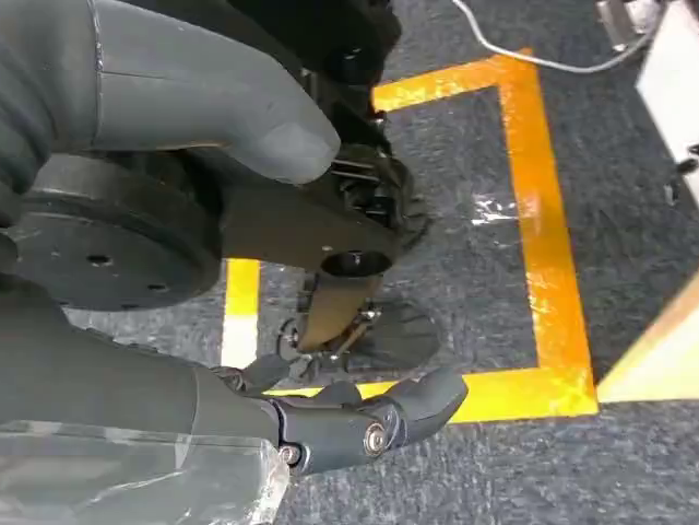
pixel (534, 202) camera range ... 710 mm
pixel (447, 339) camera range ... 673 mm
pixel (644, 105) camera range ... 717 mm
